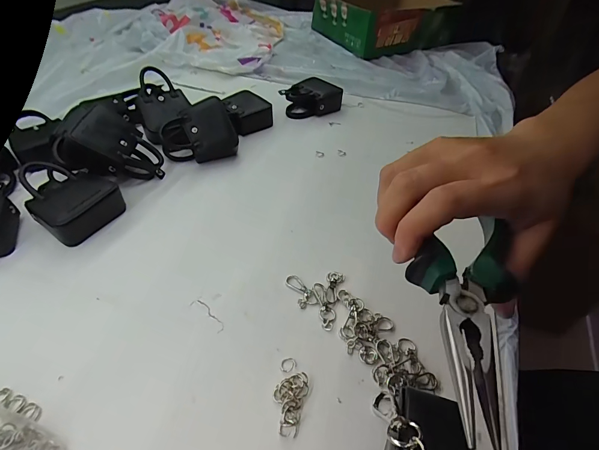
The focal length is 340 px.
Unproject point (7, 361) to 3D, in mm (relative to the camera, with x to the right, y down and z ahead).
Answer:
(-230, 108, 267)

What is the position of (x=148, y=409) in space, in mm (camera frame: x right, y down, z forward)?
(-109, 133, 246)

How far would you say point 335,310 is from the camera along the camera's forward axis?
0.31m

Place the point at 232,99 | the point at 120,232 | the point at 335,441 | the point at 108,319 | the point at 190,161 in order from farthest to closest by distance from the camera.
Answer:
the point at 232,99 → the point at 190,161 → the point at 120,232 → the point at 108,319 → the point at 335,441

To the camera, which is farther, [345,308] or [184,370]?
[345,308]

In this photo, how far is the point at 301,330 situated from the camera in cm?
29.8

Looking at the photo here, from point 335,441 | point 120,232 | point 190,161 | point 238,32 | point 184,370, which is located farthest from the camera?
point 238,32

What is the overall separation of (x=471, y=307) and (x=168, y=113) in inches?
18.65

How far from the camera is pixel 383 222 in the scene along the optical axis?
200 millimetres

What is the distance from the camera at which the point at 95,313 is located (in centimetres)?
30.2

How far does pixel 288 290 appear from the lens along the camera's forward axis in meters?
0.33

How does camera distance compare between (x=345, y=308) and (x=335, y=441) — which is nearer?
(x=335, y=441)

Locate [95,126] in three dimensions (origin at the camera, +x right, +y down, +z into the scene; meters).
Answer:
(-0.238, -0.115, 0.396)

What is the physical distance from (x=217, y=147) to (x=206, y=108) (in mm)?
53

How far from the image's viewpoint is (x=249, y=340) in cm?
29.1

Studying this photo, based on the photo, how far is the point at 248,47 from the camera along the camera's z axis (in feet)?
2.49

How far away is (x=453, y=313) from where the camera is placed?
15.1 centimetres

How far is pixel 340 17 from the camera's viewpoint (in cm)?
75.3

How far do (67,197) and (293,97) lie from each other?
0.36m

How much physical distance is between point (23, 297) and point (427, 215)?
35.2cm

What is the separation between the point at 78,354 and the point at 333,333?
0.21m

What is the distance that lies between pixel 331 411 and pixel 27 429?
20.8 centimetres

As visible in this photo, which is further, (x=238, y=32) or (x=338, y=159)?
(x=238, y=32)
